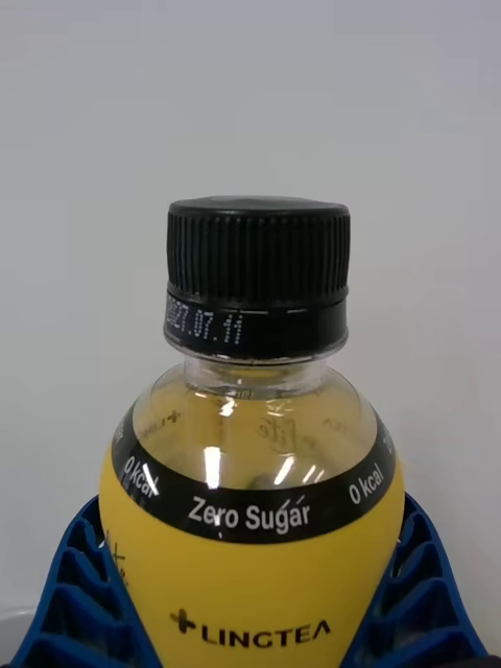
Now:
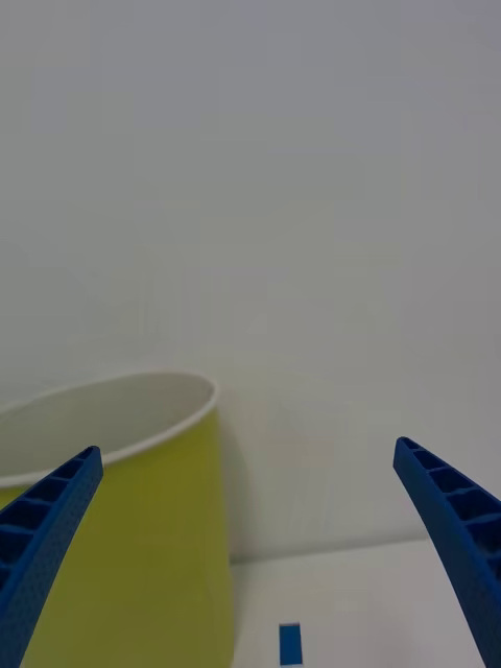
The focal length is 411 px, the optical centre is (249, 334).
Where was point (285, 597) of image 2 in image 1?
out of view
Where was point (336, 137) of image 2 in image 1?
out of view
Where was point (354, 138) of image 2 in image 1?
out of view
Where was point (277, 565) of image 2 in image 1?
out of view
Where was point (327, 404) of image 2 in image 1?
out of view
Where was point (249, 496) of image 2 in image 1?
out of view
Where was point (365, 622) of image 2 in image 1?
out of view
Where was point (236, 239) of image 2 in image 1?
out of view
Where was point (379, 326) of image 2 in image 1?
out of view
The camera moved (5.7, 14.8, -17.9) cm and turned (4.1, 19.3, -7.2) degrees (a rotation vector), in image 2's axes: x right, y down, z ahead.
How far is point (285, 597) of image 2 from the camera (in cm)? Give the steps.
Match in image 1: out of view, so can't triangulate
Depth ≈ 39.5 cm
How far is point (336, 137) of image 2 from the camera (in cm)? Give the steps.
Match in image 1: out of view, so can't triangulate
Depth ≈ 34.9 cm
